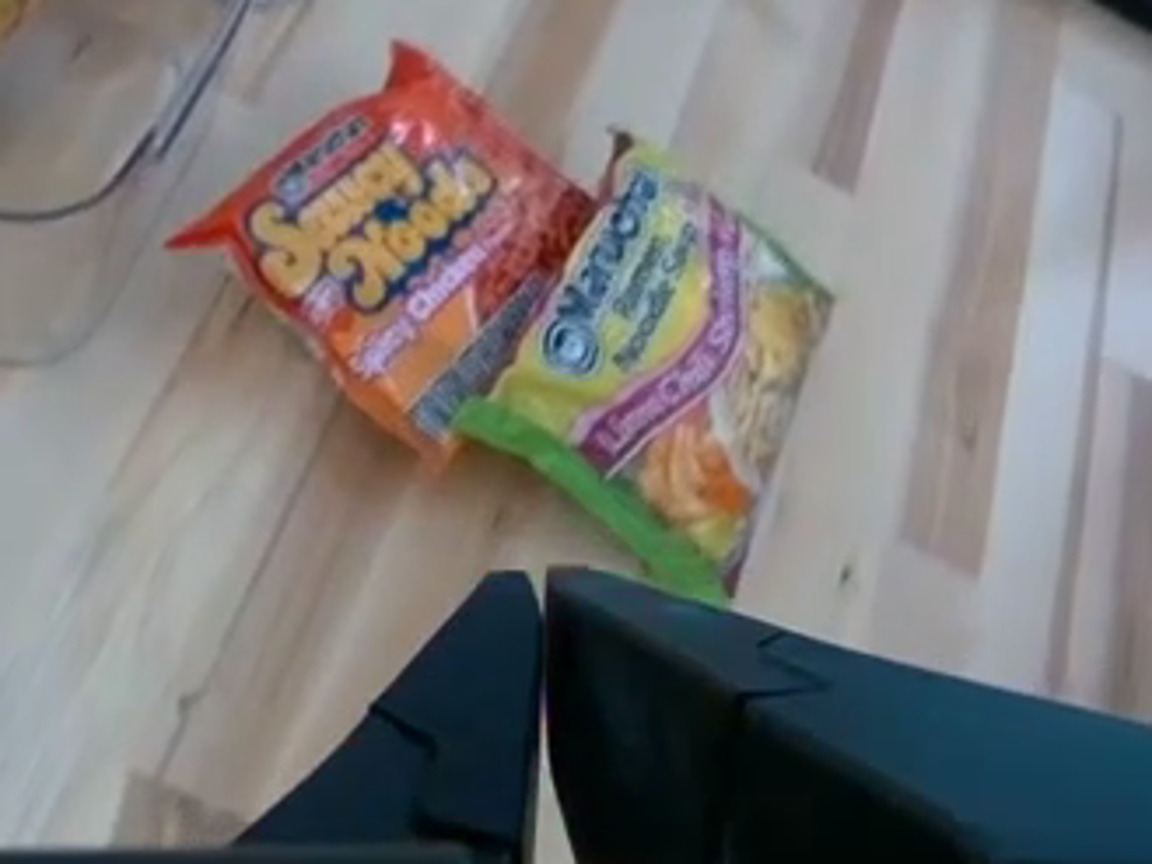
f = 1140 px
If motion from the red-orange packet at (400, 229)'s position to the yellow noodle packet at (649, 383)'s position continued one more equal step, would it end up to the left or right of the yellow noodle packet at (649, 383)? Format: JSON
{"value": "right"}
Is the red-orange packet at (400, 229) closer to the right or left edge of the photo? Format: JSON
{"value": "left"}
